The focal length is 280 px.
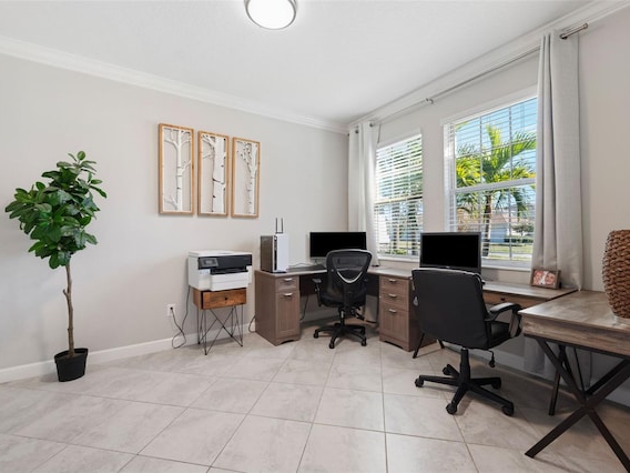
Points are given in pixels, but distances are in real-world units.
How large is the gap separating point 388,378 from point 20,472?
7.59 ft

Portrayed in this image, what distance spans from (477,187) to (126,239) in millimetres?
3598

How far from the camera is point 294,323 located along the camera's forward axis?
127 inches

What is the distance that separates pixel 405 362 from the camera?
8.69ft

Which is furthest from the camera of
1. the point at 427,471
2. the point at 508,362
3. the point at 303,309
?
the point at 303,309

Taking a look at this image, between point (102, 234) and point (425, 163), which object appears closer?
point (102, 234)

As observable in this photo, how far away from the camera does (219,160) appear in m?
3.30

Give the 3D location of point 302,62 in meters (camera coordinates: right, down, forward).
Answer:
(-0.12, -1.68, 2.73)

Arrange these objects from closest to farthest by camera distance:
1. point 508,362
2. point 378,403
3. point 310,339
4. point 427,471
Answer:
point 427,471, point 378,403, point 508,362, point 310,339

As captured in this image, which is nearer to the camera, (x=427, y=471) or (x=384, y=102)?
(x=427, y=471)

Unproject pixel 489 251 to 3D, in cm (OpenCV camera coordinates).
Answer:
(172, 15, 278)

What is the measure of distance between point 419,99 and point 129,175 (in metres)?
3.32

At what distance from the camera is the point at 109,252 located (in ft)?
9.05

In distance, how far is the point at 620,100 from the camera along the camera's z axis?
80.0 inches

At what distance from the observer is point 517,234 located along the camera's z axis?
260cm

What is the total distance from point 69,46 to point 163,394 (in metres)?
3.06

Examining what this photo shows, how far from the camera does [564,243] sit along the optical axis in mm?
2188

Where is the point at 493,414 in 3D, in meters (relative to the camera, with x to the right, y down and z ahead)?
(1.17, 1.18, 1.86)

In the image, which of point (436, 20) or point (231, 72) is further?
point (231, 72)

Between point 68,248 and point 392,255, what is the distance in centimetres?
344

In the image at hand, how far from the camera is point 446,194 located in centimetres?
315

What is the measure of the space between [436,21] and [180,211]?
2.95 m

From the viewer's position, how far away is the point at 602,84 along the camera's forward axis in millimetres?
2119
